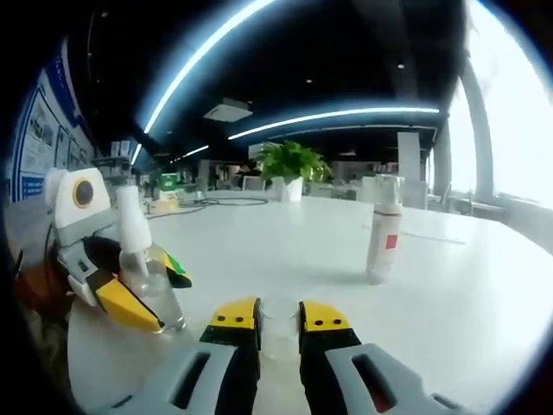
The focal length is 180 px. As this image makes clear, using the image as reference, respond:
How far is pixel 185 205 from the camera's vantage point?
780 millimetres

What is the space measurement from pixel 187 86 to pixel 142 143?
290.5 centimetres

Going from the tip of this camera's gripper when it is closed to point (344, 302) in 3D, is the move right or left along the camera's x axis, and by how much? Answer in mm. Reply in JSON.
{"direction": "right", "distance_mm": 48}

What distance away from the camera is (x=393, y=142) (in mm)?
3916

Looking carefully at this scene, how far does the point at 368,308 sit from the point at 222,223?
0.413 metres

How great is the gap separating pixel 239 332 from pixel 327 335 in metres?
0.039

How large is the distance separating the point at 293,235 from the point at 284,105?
11.809 ft

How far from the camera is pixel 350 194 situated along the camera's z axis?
3.176 meters

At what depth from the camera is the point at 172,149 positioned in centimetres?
452.1

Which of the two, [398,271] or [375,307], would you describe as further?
[398,271]

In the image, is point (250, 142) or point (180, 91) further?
point (250, 142)

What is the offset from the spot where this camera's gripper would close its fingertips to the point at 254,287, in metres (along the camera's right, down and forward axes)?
(-0.043, 0.024, 0.058)

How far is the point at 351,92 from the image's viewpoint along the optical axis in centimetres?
256.8

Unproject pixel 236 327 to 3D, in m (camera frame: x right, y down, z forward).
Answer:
(-0.021, 0.051, 0.070)

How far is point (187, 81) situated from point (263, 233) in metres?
3.255

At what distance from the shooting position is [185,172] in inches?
182.21

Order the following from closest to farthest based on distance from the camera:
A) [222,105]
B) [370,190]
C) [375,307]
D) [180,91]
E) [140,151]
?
[375,307], [370,190], [180,91], [222,105], [140,151]

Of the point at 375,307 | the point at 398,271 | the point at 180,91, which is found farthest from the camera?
the point at 180,91

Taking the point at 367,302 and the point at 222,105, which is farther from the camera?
the point at 222,105

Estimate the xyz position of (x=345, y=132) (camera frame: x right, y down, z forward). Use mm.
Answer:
(1578, -2082, 4199)

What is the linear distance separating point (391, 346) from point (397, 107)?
3883 millimetres

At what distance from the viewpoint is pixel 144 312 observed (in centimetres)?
6.9

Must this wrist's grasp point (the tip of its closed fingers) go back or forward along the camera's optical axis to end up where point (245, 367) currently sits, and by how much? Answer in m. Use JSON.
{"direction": "back", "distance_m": 0.081}

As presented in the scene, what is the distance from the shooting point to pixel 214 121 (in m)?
3.772

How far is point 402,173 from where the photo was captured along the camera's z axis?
3.619 meters

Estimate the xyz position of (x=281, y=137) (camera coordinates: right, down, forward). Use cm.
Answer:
(-6.1, -198.2, 450.5)

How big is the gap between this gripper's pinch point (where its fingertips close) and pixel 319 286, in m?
0.072
